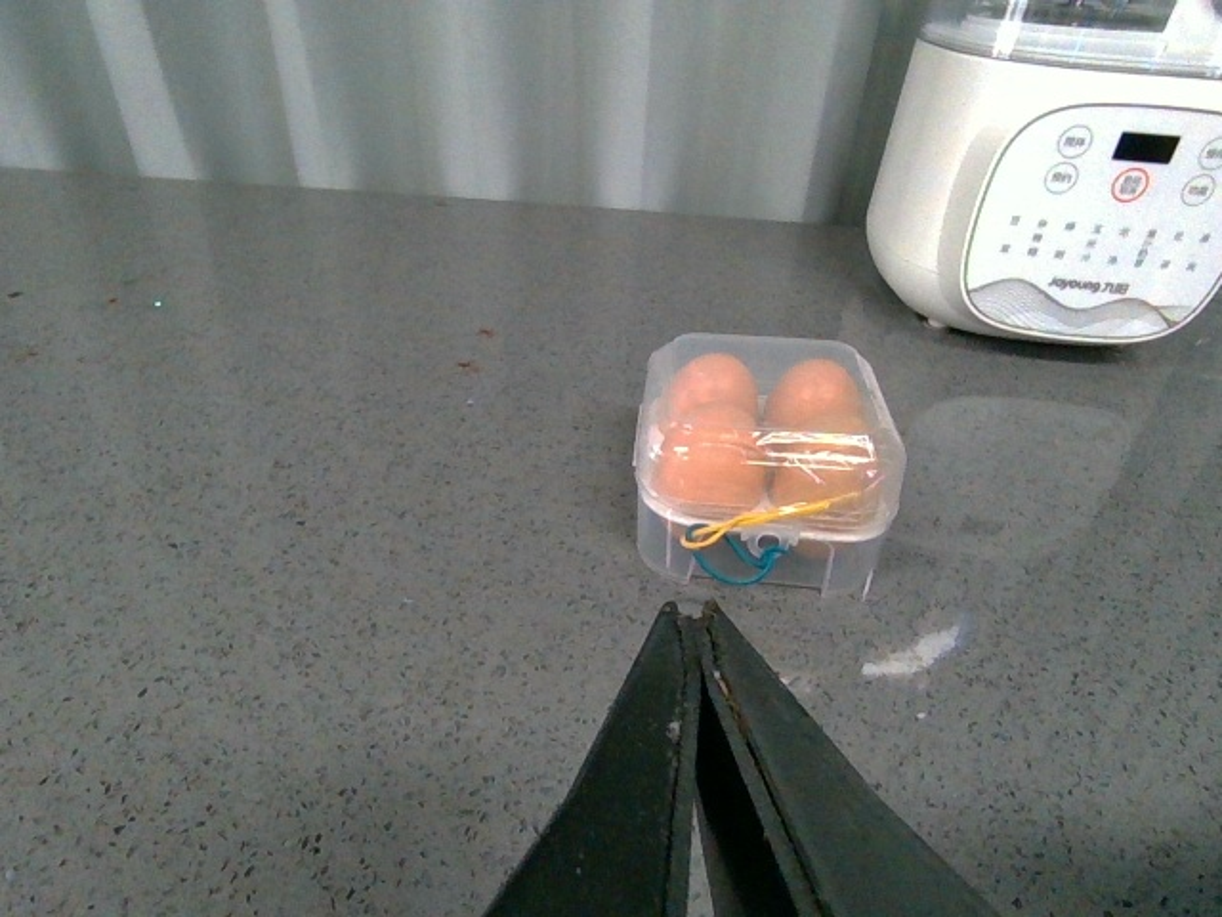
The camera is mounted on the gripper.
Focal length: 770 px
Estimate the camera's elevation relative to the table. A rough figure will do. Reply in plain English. It's 21 cm up.
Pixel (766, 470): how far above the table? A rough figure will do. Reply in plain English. It's 5 cm up.
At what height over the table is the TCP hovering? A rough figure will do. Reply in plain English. The drop is 13 cm.
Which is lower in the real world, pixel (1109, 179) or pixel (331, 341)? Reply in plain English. It's pixel (331, 341).
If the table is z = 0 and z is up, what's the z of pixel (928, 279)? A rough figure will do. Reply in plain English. It's 4 cm up.
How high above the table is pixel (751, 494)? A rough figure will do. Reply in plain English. Its height is 4 cm.
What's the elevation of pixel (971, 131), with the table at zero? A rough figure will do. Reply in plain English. Its height is 13 cm.
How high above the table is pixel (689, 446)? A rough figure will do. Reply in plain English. Its height is 5 cm.
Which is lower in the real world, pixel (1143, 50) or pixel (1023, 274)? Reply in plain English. It's pixel (1023, 274).
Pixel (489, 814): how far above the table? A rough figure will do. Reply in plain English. Its height is 0 cm.
